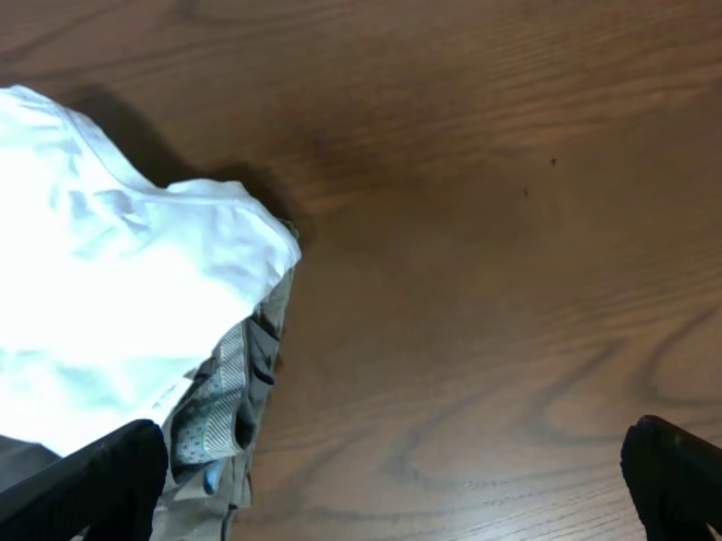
Fingertips to the white garment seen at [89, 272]: how far?

Around 294 mm.

